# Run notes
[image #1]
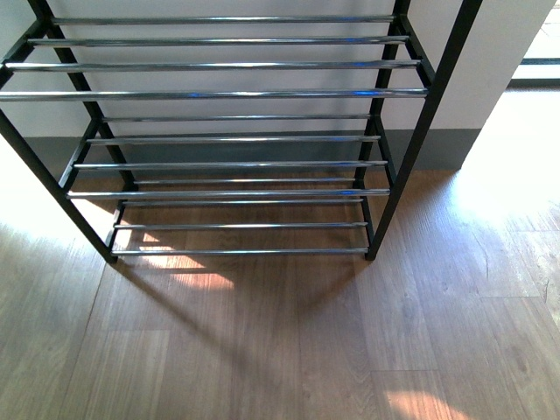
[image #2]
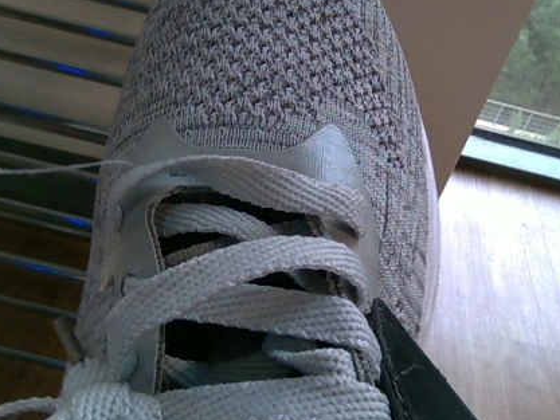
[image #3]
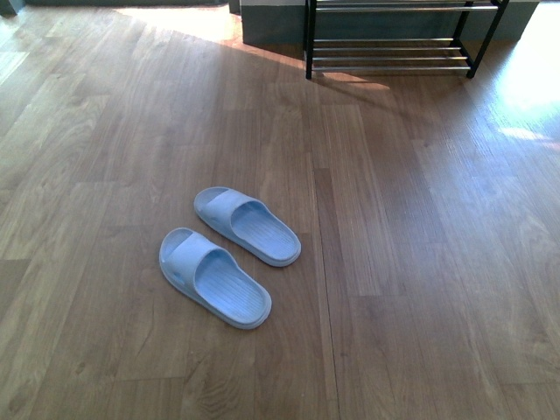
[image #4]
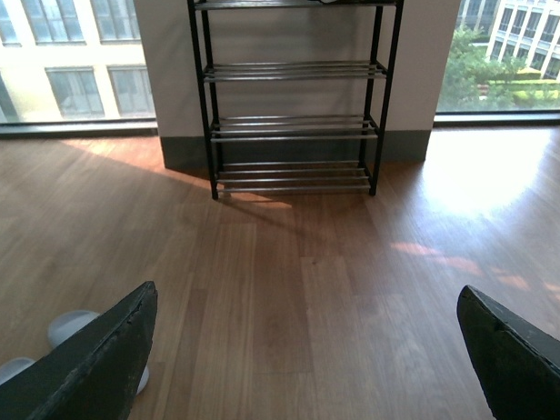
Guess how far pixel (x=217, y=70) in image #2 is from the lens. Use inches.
It's 4.7 in away.

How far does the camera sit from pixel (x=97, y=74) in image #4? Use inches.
Roughly 56.3 in.

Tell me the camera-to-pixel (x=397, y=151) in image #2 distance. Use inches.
Roughly 4.9 in from the viewpoint.

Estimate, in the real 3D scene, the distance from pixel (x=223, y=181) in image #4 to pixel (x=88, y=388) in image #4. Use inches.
Approximately 43.0 in.

